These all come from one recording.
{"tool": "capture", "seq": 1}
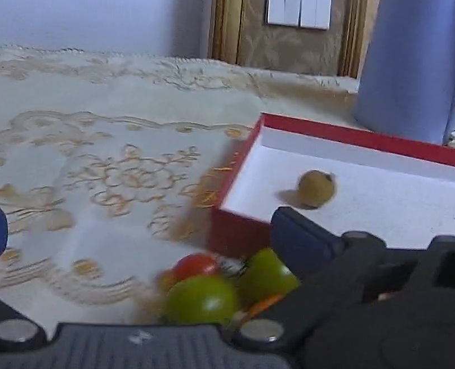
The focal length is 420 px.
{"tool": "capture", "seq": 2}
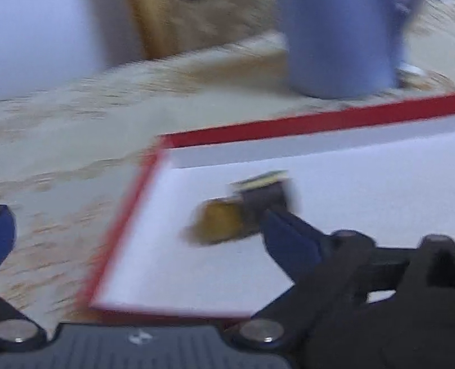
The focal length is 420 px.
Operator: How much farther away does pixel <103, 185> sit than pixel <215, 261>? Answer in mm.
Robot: Around 103 mm, I think.
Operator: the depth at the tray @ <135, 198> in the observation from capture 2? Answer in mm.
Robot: It's about 302 mm away.
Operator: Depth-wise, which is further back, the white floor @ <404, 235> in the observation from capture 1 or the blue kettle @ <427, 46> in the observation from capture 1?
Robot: The blue kettle is further away.
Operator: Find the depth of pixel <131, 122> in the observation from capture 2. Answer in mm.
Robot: 484 mm or so.
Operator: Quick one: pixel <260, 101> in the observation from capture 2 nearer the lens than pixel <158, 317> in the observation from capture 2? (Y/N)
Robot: N
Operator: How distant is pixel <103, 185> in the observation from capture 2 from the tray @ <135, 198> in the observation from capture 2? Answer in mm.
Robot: I get 90 mm.
